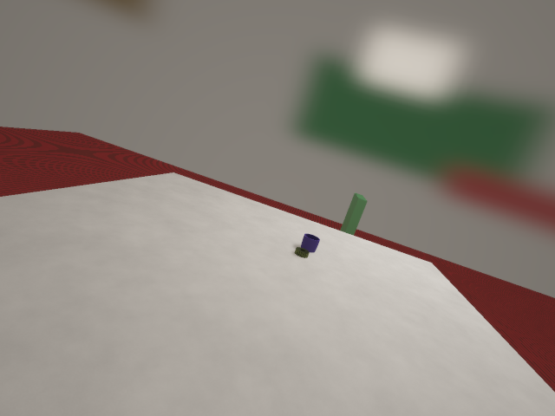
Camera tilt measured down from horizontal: 13 deg
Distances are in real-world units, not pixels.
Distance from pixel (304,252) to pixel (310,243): 0.036 metres
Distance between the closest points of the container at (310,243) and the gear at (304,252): 0.015 metres
